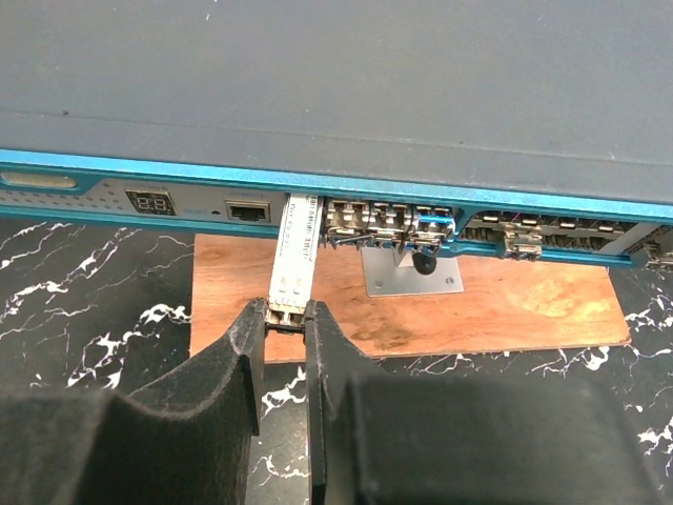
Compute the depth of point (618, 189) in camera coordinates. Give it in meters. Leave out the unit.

0.156

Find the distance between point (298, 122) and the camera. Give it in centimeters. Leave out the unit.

15.6

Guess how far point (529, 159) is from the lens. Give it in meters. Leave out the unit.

0.158

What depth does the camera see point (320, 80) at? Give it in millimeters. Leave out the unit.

165

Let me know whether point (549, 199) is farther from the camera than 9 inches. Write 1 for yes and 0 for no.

0

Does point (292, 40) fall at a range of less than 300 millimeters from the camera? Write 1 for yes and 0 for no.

1

